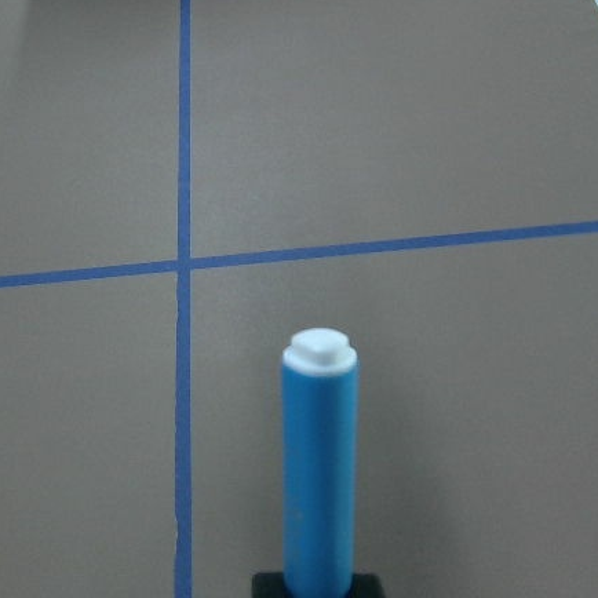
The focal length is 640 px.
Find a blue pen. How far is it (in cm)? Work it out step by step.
Position in the image: (320, 363)
Opposite edges: (284, 462), (354, 462)
Apparent span = 354 − 284 = 70 px
Real span ≈ 1.5 cm
Distance from the camera = focal length × real span / apparent span = 640 × 1.5 / 70 = 13.7 cm
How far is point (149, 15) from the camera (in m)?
0.659
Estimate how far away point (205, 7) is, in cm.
66.1
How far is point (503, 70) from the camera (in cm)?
58.1
